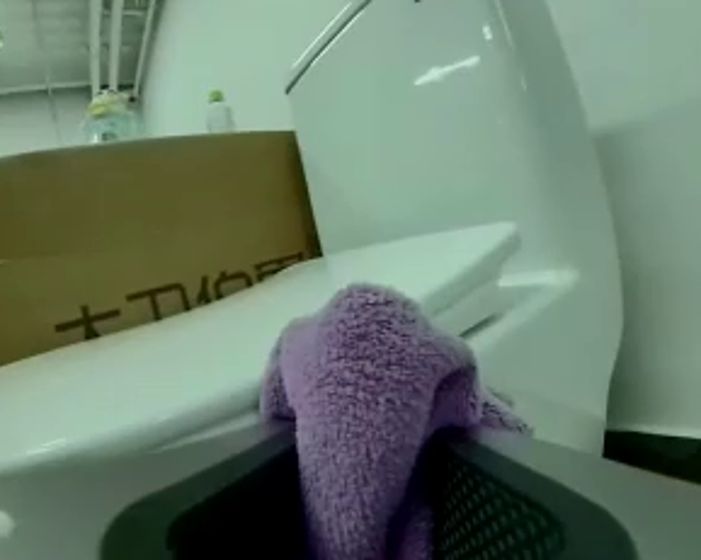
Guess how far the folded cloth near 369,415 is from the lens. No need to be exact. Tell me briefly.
Around 82 millimeters.
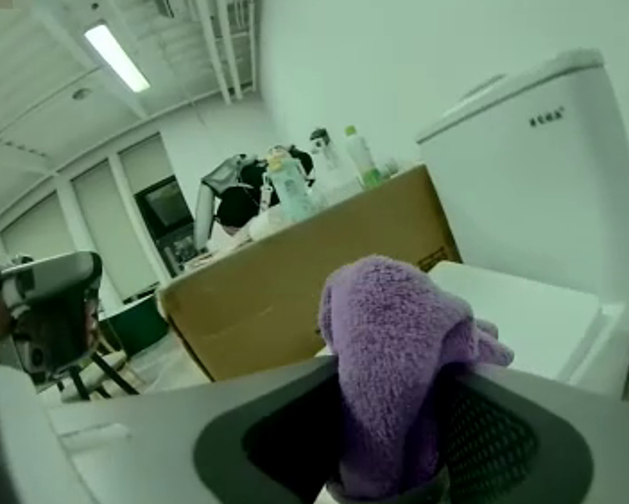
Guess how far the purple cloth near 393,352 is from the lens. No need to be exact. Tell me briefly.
Around 79 millimeters.
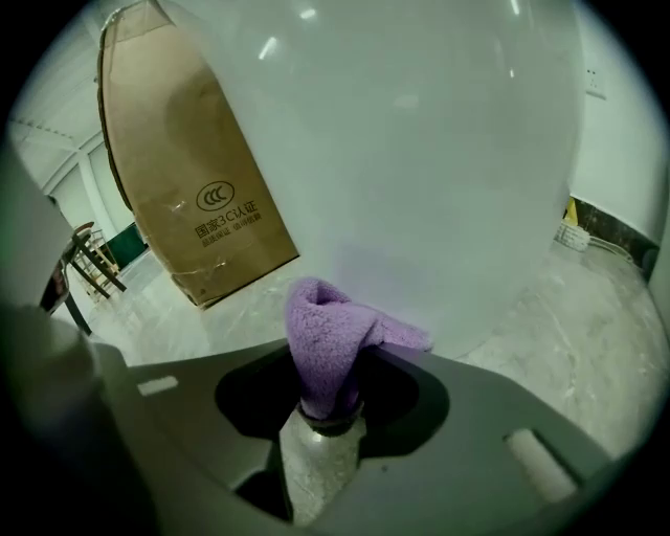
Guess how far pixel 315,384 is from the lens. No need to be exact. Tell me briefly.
Around 72 millimeters.
